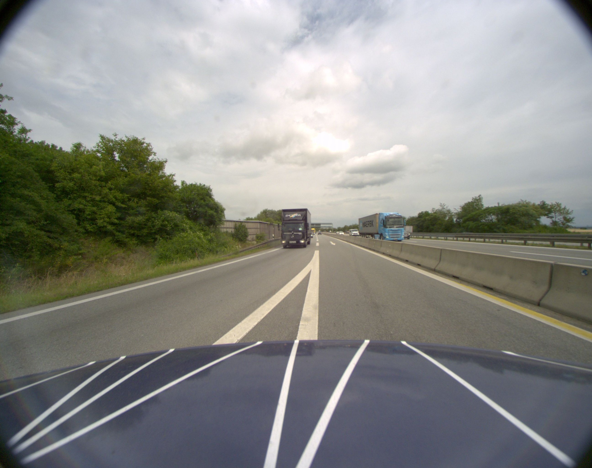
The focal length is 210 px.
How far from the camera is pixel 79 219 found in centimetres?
1210

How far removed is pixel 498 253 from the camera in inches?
509

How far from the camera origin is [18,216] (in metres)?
7.93

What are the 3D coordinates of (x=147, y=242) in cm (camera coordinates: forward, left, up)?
(1317, 945, -40)

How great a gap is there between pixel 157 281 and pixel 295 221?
13.4 metres

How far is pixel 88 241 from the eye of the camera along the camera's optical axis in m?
11.3

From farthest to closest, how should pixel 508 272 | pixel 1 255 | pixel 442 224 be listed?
pixel 442 224
pixel 1 255
pixel 508 272

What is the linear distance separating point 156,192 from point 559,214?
75.6 metres

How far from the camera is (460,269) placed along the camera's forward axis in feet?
20.3

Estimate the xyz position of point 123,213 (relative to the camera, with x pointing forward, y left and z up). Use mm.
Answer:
(12383, 10320, 1383)

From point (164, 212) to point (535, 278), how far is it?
55.4 feet

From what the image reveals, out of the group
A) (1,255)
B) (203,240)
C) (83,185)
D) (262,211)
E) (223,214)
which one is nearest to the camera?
(1,255)

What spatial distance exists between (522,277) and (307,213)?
1731cm

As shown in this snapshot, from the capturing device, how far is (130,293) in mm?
6223

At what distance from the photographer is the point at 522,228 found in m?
49.4

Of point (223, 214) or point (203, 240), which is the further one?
point (223, 214)

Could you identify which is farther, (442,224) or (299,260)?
(442,224)

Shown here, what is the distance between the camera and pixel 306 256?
13.4 meters

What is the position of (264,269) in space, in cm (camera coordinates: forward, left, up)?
(946, 150, -149)

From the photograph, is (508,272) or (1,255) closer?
(508,272)

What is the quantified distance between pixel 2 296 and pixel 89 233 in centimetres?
655

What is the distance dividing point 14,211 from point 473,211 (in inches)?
3241

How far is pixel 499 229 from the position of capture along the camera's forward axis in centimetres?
5047
